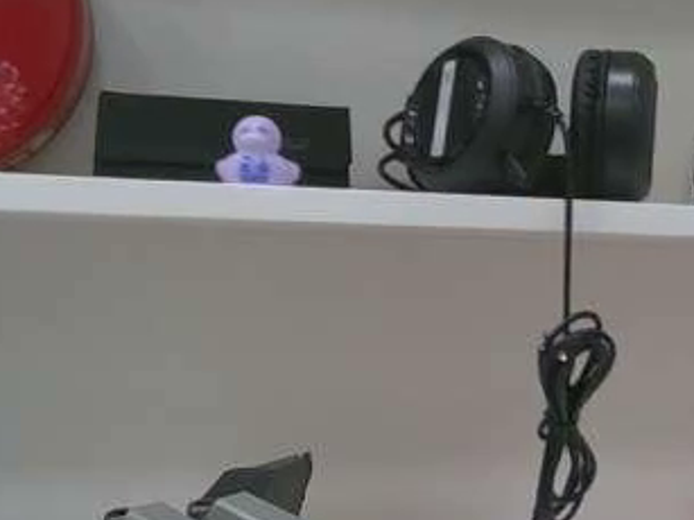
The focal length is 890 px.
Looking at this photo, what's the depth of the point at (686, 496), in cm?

Depth: 74.2 centimetres.

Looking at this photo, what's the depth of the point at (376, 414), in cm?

Depth: 71.3 centimetres.

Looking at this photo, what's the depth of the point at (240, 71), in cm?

Depth: 69.7 centimetres.

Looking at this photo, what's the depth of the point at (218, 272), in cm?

Depth: 69.8 centimetres.

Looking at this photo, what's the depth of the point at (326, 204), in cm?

Depth: 46.3 centimetres.

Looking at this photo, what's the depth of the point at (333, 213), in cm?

Depth: 46.4 centimetres.

